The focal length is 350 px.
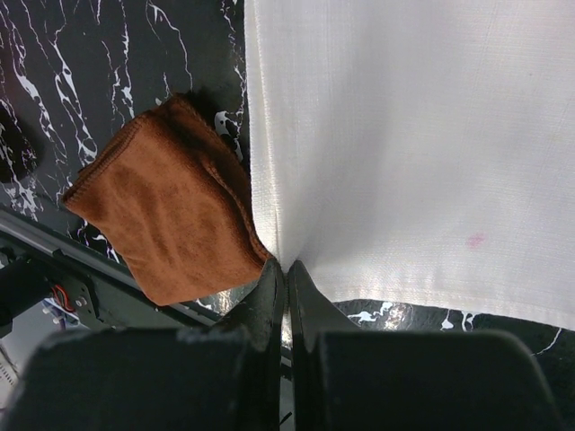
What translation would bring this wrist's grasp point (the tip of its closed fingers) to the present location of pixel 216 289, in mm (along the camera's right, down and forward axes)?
(-61, 40, 148)

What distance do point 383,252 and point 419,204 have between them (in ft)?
0.107

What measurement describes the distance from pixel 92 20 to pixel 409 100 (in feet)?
0.770

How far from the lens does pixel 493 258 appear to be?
17.8 cm

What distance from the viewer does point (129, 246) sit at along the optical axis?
32.4 centimetres

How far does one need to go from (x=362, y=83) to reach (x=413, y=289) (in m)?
0.115

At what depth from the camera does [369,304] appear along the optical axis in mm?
257

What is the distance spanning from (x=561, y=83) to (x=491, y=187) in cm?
4.8

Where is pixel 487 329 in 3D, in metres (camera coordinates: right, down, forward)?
(0.126, 0.070, 0.223)

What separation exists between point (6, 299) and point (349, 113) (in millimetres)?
477

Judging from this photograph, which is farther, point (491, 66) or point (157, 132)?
point (157, 132)

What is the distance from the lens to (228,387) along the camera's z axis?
34 mm

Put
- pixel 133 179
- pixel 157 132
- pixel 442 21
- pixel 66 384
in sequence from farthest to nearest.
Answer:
pixel 133 179
pixel 157 132
pixel 442 21
pixel 66 384

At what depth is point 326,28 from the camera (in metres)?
0.147

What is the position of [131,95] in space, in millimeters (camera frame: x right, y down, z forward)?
(-122, -95, 267)

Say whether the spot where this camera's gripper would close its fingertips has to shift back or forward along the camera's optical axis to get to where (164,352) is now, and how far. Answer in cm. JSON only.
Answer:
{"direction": "back", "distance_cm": 11.7}

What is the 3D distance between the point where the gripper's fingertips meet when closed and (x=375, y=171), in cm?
6.4

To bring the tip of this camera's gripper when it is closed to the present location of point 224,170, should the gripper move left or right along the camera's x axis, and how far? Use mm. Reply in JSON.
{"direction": "left", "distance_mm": 43}

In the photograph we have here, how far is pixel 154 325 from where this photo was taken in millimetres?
413

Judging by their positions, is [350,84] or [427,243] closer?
[350,84]

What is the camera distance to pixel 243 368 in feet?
0.131

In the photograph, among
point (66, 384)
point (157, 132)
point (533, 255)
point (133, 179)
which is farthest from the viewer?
point (133, 179)

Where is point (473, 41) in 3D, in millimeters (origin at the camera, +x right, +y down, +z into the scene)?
(74, -72, 141)

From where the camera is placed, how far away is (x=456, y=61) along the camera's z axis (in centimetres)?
14.6

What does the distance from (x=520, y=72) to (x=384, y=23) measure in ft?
0.192

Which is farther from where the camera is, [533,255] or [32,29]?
[32,29]

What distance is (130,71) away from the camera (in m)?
0.256
